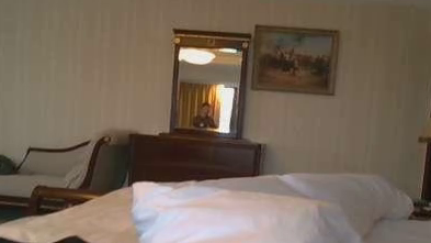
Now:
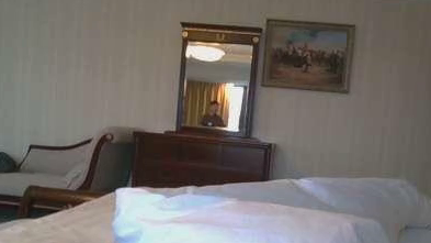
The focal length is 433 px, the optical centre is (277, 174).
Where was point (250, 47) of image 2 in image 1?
[240, 52]
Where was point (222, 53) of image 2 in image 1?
[212, 56]
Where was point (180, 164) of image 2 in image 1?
[174, 164]
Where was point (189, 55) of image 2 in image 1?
[181, 59]
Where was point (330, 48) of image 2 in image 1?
[316, 53]
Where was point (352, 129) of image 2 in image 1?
[338, 129]
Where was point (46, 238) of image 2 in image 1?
[66, 228]
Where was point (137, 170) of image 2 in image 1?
[134, 171]
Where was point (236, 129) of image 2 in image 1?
[227, 130]
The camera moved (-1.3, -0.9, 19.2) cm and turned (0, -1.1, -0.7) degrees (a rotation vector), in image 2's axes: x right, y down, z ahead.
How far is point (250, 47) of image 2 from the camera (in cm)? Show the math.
Match in image 1: (240, 52)
Lens distortion: small
Corrected for the turn = (240, 52) rotated by (0, 1.1, 0.7) degrees = (250, 52)
Parallax in y = 52 - 47 = 5 px, too small to triangulate
Depth ≈ 377.9 cm
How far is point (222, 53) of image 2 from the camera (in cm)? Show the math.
Match in image 1: (212, 56)
Lens distortion: small
Corrected for the turn = (212, 56) rotated by (0, 1.1, 0.7) degrees = (222, 56)
Parallax in y = 56 - 53 = 3 px, too small to triangulate
Depth ≈ 379.6 cm
